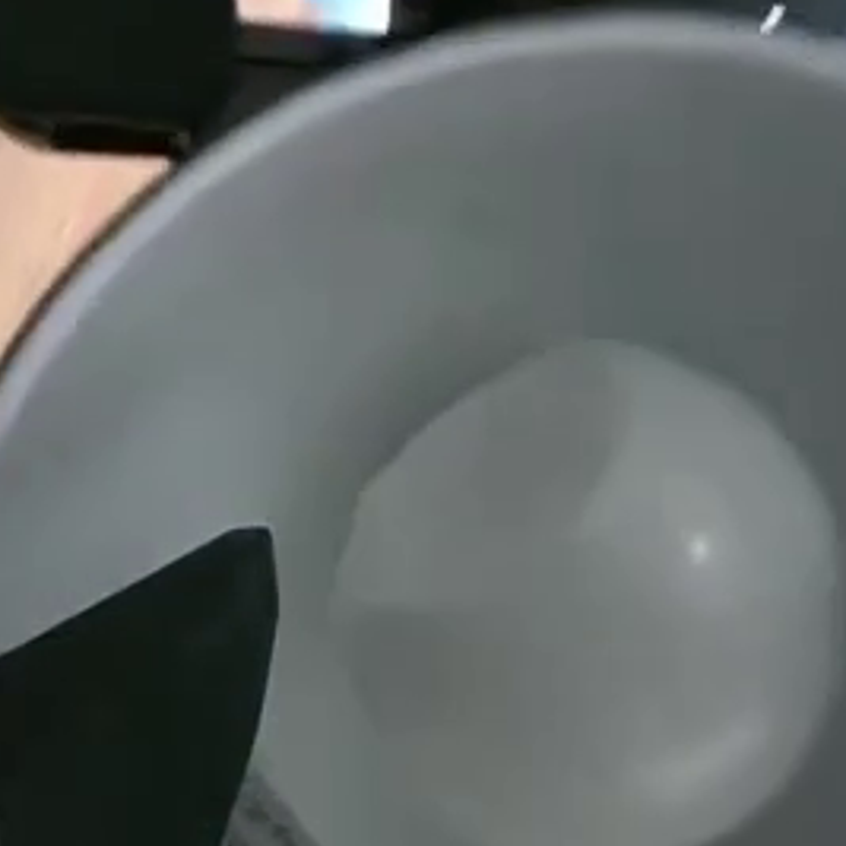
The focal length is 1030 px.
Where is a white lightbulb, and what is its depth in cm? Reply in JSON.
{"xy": [597, 628], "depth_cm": 13.9}
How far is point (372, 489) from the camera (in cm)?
13.9
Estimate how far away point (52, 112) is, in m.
0.147
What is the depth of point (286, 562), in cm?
13.3
